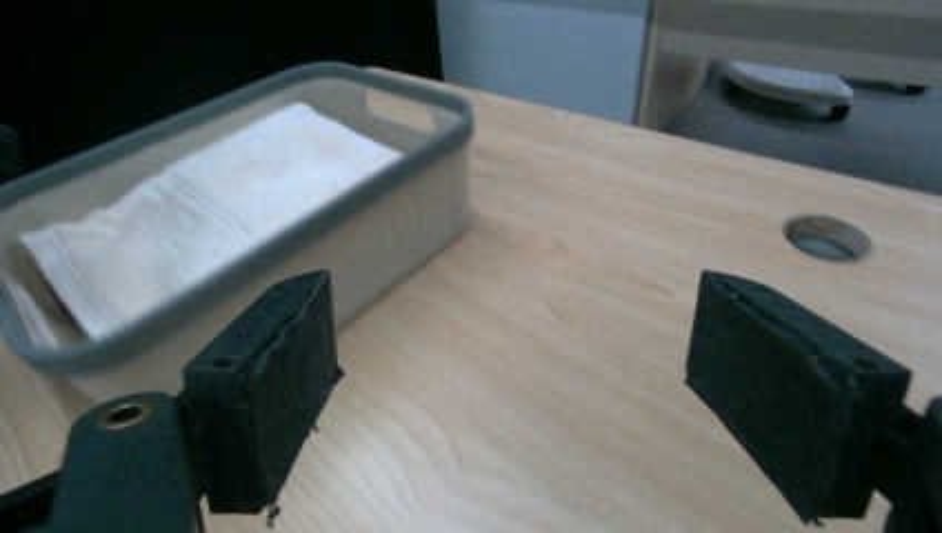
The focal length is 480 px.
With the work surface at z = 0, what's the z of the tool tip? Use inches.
5.4 inches
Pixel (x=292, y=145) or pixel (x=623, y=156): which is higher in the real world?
pixel (x=292, y=145)
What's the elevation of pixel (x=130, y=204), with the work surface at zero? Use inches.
2.2 inches
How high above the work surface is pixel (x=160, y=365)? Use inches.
2.4 inches
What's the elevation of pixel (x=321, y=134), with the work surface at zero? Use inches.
2.5 inches
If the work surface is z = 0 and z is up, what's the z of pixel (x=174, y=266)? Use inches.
1.9 inches
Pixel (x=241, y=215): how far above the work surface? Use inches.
2.1 inches
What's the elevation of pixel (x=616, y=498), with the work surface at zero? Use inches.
0.0 inches
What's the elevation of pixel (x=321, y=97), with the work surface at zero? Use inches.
2.5 inches
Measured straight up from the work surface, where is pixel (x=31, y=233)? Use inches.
2.4 inches
